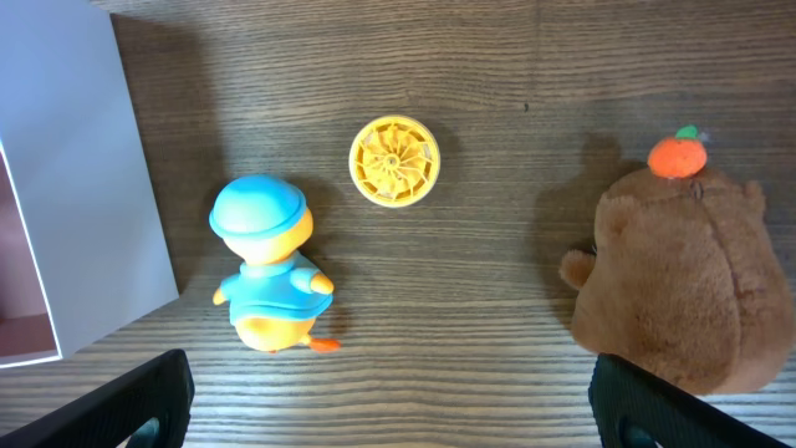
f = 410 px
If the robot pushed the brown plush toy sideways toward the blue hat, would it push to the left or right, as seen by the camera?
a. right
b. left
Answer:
b.
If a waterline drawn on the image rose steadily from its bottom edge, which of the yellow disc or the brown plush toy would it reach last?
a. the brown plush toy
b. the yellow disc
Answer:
b.
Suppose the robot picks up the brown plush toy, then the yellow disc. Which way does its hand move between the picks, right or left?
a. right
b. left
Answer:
b.
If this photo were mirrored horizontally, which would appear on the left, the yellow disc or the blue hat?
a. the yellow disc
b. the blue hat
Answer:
a.
